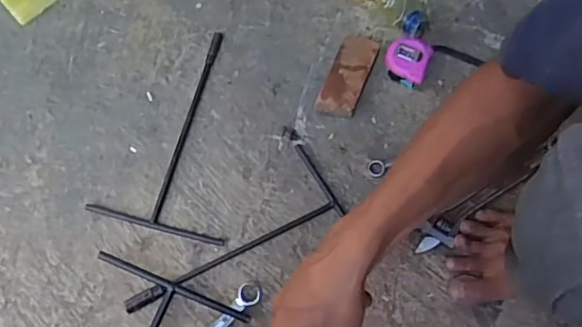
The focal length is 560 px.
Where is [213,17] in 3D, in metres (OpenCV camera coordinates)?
(-0.110, -0.207, 0.790)

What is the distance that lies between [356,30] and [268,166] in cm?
23.7

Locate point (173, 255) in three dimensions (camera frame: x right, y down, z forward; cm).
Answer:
(-14.4, 11.3, 68.4)

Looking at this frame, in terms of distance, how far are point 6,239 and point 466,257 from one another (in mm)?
566

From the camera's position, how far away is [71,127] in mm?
748

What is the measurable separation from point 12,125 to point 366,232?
54.9 centimetres

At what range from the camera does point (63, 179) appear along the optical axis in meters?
0.72

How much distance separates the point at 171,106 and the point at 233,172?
0.418 ft

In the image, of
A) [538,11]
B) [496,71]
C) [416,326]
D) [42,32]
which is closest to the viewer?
[538,11]

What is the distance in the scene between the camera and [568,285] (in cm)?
28.8

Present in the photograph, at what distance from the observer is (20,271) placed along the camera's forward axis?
2.251 ft

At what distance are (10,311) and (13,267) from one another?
0.05m

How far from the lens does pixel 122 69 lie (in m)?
0.77

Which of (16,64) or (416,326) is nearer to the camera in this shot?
(416,326)

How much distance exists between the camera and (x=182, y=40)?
782 millimetres

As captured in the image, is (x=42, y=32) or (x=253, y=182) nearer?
(x=253, y=182)

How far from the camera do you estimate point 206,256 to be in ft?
2.24

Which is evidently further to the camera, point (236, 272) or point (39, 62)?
point (39, 62)

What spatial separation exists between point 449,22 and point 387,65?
0.13m

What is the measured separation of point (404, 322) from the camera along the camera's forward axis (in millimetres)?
652

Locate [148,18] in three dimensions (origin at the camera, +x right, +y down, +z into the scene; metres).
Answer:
(-0.202, -0.206, 0.791)

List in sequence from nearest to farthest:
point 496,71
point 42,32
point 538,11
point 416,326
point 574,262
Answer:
1. point 574,262
2. point 538,11
3. point 496,71
4. point 416,326
5. point 42,32

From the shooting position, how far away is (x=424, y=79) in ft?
2.42
